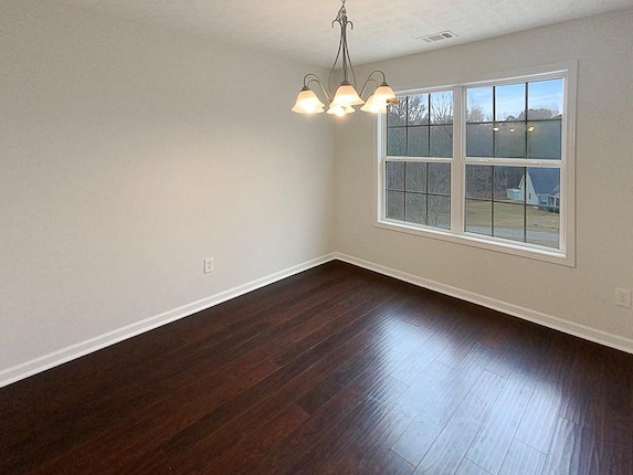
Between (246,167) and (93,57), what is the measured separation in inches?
60.7

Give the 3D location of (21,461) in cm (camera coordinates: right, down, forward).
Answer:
(-145, 110, 189)

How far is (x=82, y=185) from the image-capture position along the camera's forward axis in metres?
2.71

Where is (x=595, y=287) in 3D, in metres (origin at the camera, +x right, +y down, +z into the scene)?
(2.18, 0.39, 2.87)

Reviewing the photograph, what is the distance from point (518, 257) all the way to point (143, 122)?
11.1 feet

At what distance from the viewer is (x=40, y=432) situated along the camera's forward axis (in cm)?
208

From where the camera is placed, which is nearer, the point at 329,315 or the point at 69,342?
the point at 69,342

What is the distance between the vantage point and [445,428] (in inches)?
80.7

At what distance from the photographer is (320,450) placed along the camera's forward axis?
1918 mm

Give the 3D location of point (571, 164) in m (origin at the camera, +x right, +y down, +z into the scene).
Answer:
(2.00, -0.58, 2.87)

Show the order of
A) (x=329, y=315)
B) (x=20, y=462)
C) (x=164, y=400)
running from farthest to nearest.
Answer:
(x=329, y=315), (x=164, y=400), (x=20, y=462)

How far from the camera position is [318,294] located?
388 cm

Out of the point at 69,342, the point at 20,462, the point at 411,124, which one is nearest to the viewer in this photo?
the point at 20,462

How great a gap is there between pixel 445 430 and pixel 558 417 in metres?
0.67

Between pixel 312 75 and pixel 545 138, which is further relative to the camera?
pixel 312 75

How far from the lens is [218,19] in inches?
109

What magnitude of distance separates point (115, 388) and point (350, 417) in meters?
1.52

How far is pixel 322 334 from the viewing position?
3077 millimetres

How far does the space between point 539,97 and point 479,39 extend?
0.74 meters

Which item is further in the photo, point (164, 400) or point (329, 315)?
point (329, 315)

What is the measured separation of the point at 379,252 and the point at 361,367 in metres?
2.05

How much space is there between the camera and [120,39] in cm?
277

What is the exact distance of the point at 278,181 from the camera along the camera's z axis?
4139 mm
